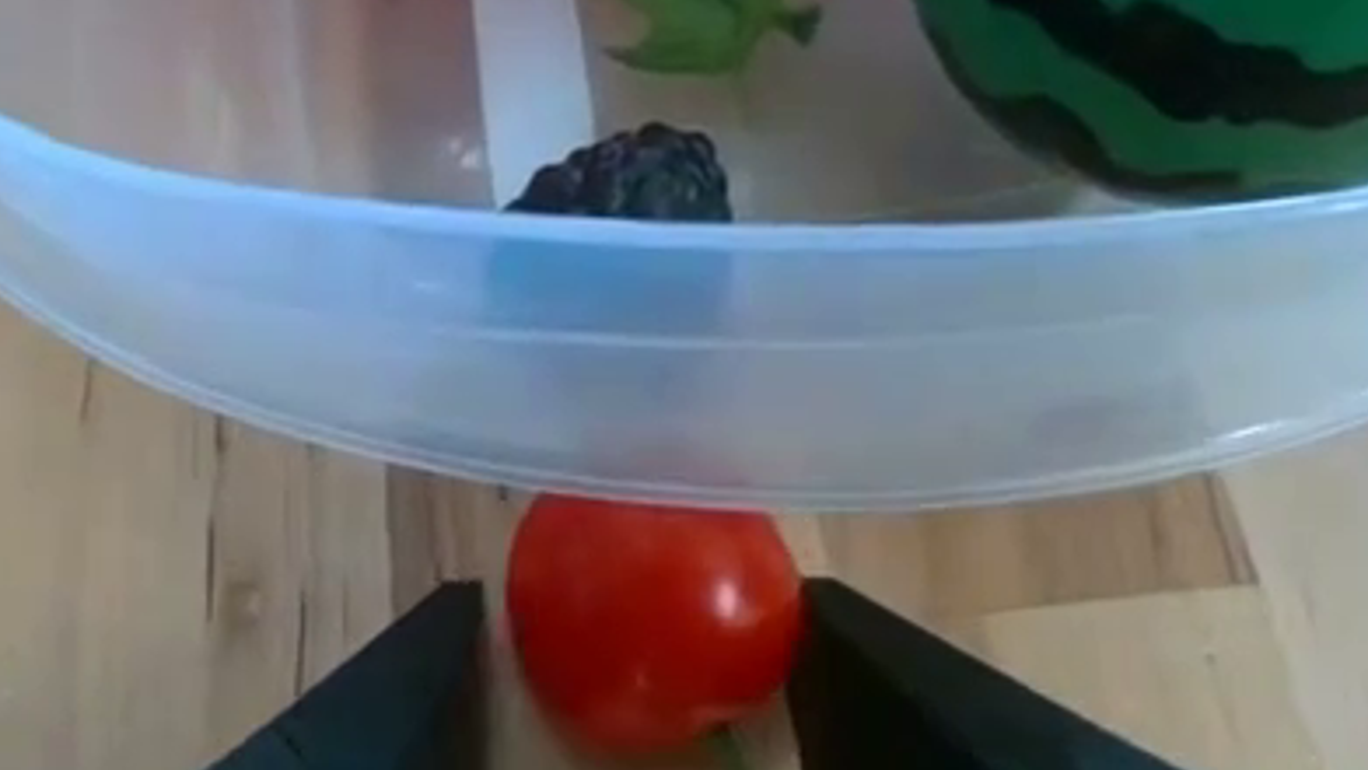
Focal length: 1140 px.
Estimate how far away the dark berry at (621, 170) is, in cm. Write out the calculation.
Actual span ≈ 1.6 cm
Edges: (542, 166), (724, 176)
Span in pixels = sqrt((724 - 542)^2 + (176 - 166)^2) = 182 px
Distance from the camera = focal length * actual span / span in pixels = 1140 * 1.6 / 182 = 10.0 cm
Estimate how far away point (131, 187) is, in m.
0.069
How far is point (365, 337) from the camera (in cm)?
7.6
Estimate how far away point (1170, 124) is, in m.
0.093
